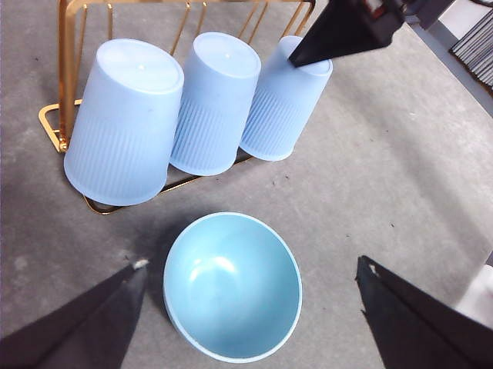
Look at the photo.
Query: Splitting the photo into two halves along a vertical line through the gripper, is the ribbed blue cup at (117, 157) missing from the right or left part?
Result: right
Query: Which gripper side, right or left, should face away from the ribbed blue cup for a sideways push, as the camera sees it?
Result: right
